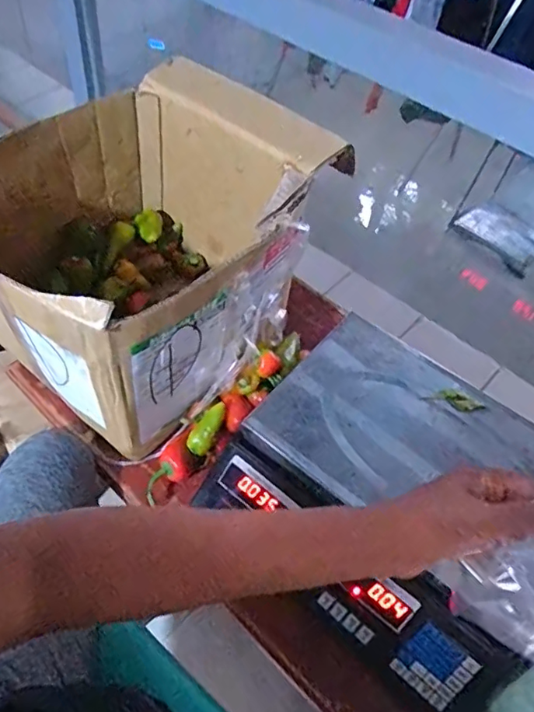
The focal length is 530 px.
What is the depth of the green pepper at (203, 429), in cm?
66.4
